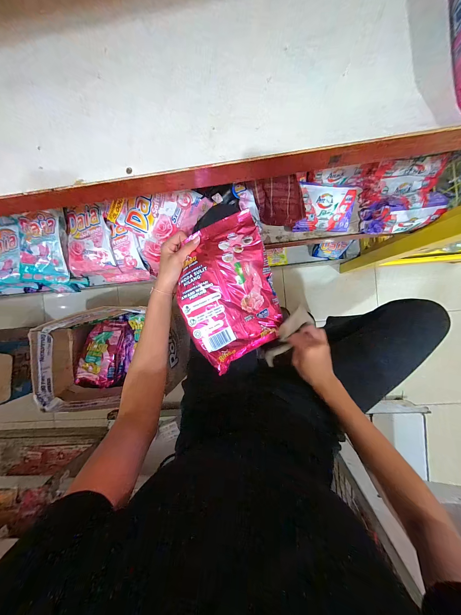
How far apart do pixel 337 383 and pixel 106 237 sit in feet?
2.08

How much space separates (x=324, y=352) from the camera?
1.358 ft

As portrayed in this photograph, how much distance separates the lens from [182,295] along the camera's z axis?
1.273 ft

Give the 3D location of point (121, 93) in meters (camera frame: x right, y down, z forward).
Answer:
(-0.128, -0.249, 0.253)

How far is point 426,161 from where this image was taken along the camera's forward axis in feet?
1.47

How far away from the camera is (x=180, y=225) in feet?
1.69

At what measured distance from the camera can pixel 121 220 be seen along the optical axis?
528mm

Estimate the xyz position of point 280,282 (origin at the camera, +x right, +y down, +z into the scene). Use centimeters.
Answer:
(23.7, -11.6, 101.8)

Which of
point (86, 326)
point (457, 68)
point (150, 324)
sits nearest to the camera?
point (457, 68)

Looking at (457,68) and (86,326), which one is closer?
(457,68)

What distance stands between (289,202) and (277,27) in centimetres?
29.4

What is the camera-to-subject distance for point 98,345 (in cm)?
92.7

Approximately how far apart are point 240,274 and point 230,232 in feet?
0.27

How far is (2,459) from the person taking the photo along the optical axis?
102.7 centimetres

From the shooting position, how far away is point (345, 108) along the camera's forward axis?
230 mm

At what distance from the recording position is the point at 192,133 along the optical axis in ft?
0.81

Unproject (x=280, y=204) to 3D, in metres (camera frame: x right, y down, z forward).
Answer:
(0.120, -0.244, 0.517)

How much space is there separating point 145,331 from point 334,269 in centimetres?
88.4

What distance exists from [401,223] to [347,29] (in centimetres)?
39.3

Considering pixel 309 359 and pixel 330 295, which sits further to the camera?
pixel 330 295

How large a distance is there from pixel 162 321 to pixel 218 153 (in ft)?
0.90

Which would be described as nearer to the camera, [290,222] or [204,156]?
[204,156]

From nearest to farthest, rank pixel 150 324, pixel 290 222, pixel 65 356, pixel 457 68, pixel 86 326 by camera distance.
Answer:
pixel 457 68, pixel 150 324, pixel 290 222, pixel 65 356, pixel 86 326
